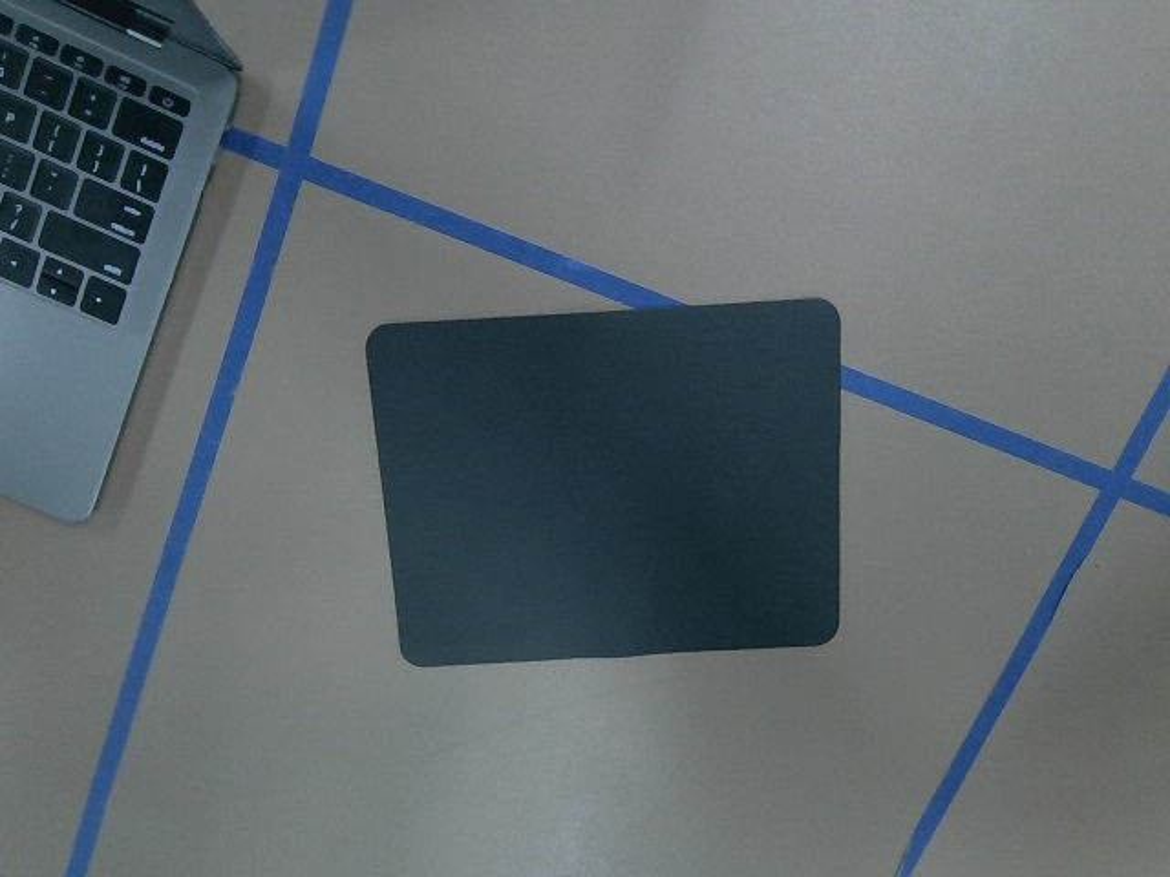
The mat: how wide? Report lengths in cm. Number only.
20.8
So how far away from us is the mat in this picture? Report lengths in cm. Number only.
38.7
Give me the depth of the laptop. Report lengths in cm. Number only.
35.6
